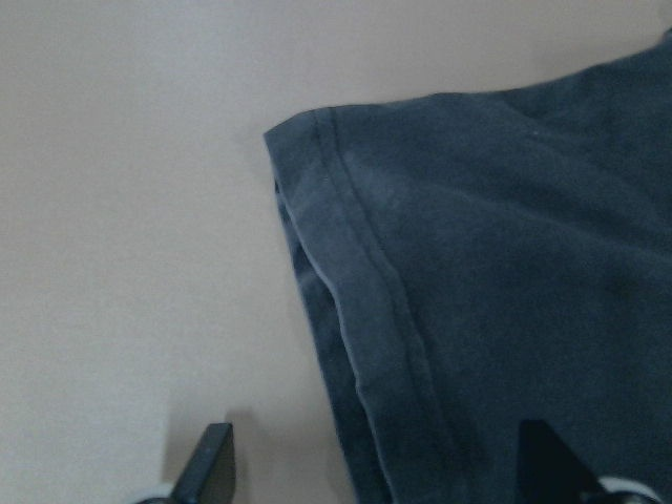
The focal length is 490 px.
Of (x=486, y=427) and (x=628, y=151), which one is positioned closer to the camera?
(x=486, y=427)

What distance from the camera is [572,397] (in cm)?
16.0

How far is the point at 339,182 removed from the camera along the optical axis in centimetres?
18.0

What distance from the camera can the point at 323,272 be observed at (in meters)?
0.169

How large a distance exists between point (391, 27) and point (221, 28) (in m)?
0.070

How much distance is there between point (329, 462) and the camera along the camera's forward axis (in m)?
0.153

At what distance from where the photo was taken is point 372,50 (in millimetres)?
201

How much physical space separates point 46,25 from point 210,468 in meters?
0.184

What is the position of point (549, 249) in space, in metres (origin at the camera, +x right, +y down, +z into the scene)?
(0.076, -0.002, 0.174)

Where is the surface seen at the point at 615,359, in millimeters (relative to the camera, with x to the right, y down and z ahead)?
(94, 35, 164)

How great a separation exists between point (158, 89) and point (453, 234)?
0.125m

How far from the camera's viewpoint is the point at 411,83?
0.652ft

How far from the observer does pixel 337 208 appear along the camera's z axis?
17.6 centimetres

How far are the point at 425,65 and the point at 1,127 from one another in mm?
165

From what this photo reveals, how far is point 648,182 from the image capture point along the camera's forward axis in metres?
0.187

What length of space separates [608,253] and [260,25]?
161 millimetres

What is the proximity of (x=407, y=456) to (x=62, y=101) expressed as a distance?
17.8 cm

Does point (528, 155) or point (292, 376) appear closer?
point (292, 376)

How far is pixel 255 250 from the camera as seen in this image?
0.565 feet

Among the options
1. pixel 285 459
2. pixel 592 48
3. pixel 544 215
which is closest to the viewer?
pixel 285 459

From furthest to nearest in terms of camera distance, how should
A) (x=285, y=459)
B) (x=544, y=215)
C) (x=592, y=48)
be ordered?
(x=592, y=48), (x=544, y=215), (x=285, y=459)

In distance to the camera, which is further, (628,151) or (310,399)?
(628,151)

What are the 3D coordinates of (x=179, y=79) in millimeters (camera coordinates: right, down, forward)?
(-62, -69, 191)
